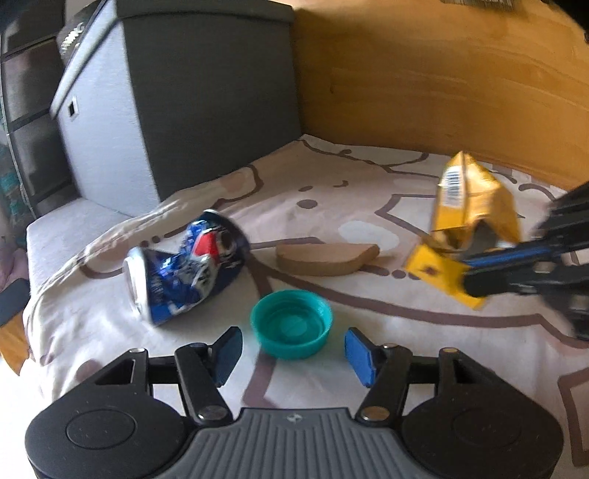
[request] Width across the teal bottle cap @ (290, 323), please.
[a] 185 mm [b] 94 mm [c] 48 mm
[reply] [c] 48 mm
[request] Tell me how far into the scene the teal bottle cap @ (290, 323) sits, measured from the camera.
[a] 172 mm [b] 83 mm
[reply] [a] 172 mm
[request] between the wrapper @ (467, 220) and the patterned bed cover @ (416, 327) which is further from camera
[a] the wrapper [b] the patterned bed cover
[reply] [b] the patterned bed cover
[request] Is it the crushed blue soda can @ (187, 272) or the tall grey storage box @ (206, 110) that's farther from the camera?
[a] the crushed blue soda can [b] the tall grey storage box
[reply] [b] the tall grey storage box
